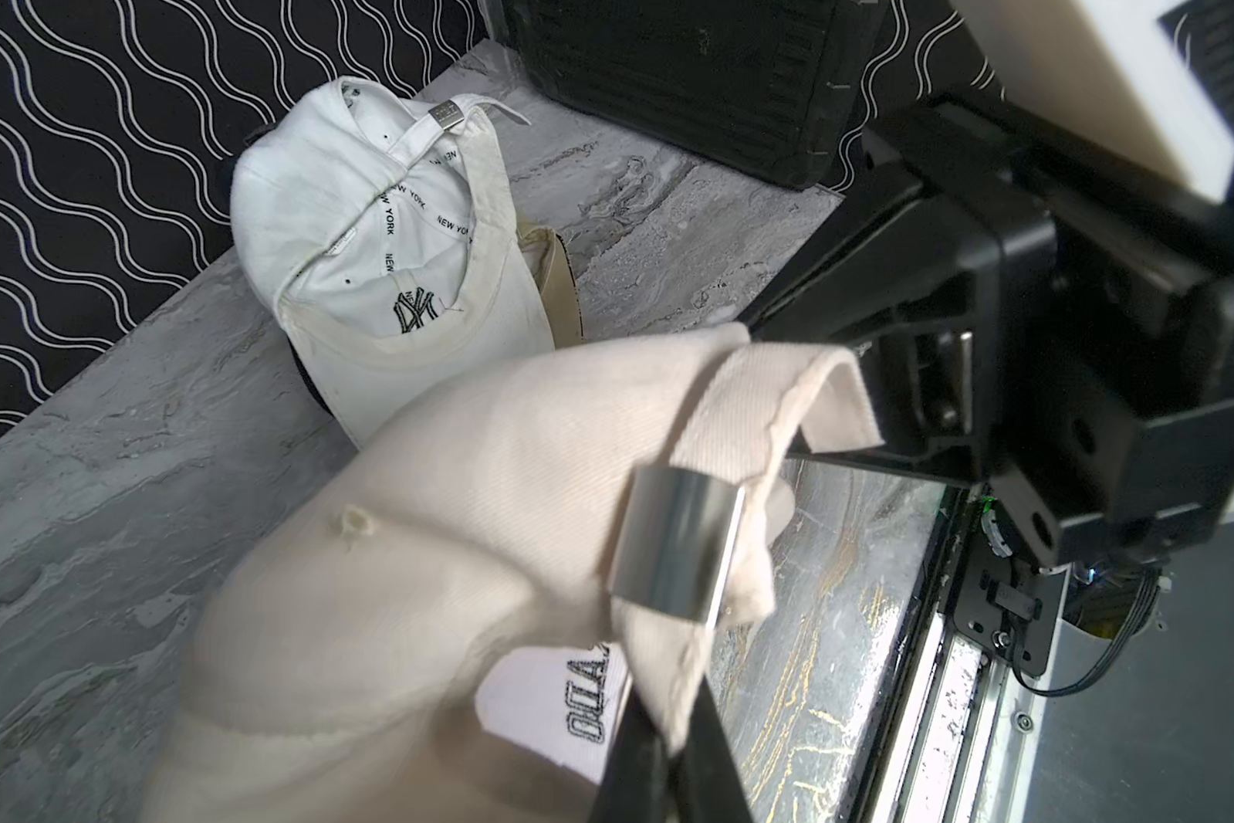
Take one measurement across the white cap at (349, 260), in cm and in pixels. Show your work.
Real span: about 18.3 cm
Edge pixels: (265, 304), (507, 181)
Span in pixels = sqrt((507 - 265)^2 + (304 - 181)^2) = 271 px
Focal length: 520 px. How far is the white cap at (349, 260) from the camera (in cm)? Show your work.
Depth = focal length * real span / span in pixels = 520 * 18.3 / 271 = 35.1 cm
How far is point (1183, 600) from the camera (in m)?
0.405
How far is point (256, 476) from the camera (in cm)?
41.8
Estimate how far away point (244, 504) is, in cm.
40.9
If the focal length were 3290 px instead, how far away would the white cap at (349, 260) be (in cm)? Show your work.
Depth = focal length * real span / span in pixels = 3290 * 18.3 / 271 = 222.2 cm
